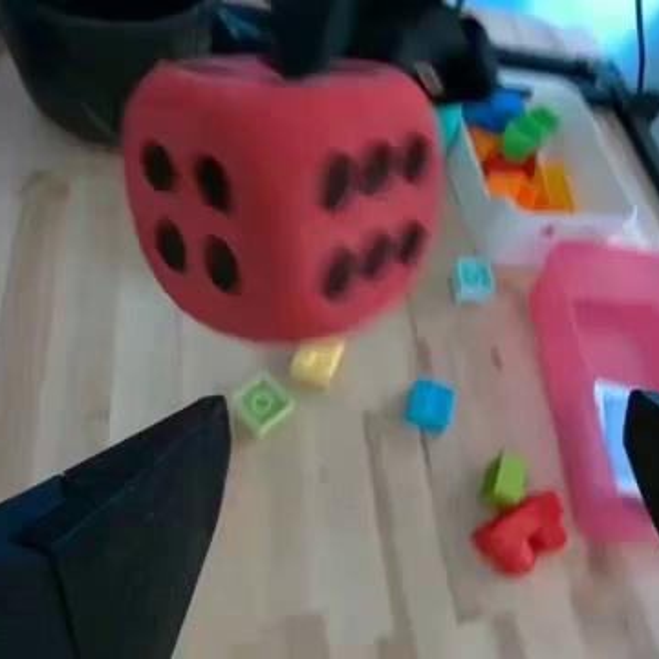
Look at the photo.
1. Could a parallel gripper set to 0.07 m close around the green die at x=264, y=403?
Yes
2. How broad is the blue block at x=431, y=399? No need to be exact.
About 3 cm, judging by the image.
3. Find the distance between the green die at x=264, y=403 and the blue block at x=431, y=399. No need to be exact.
12 cm or so.
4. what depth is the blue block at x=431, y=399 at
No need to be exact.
45 cm or so.
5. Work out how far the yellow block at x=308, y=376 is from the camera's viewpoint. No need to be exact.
Its depth is about 45 cm.
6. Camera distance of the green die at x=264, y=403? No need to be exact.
About 42 cm.
